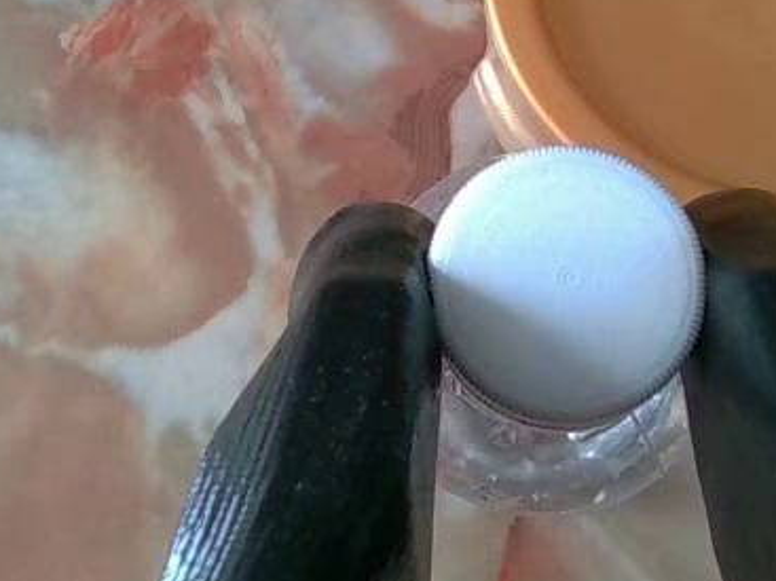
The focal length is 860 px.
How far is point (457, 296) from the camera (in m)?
0.082
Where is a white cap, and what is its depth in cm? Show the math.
Position in the image: (565, 265)
Opposite edges: (566, 148), (566, 425)
Size in pixels = 425 - 148 = 277 px
Physical size: about 2.7 cm
Distance = focal length * physical size / size in pixels = 860 * 2.7 / 277 = 8.4 cm
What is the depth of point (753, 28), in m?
0.190
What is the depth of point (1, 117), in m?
0.235
